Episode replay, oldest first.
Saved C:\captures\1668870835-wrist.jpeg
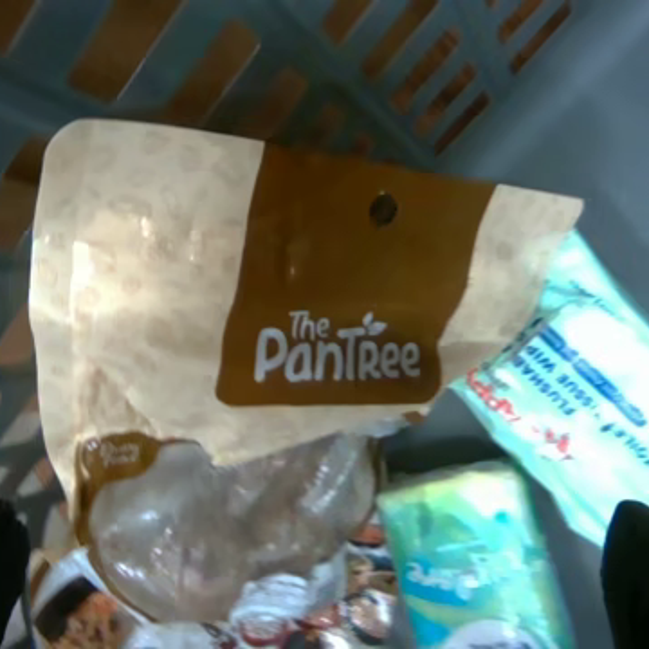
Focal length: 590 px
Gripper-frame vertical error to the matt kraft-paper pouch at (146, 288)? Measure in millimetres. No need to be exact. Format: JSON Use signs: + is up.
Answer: {"up_mm": 20}
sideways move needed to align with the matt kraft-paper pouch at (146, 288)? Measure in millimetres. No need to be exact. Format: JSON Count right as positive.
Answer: {"right_mm": -33}
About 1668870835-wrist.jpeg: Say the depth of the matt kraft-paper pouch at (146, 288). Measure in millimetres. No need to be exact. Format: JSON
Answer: {"estimate_mm": 135}
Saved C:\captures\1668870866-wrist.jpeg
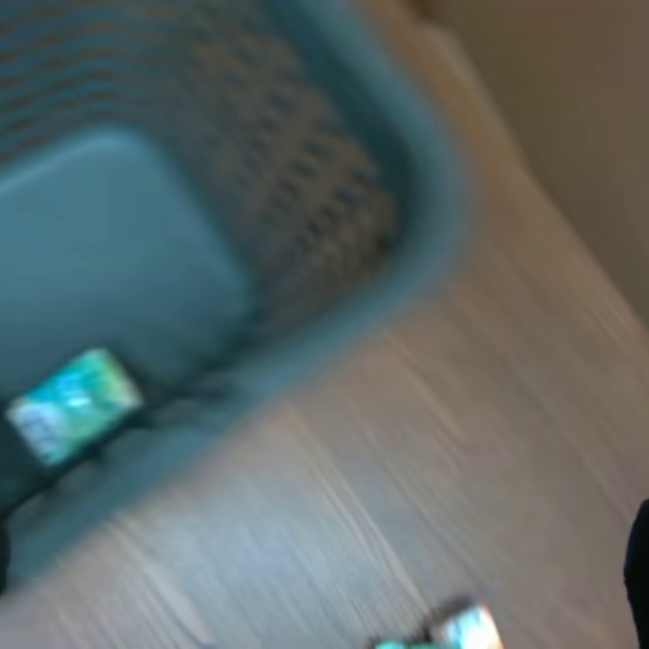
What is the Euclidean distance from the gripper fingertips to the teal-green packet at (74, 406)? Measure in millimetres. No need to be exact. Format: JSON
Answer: {"estimate_mm": 368}
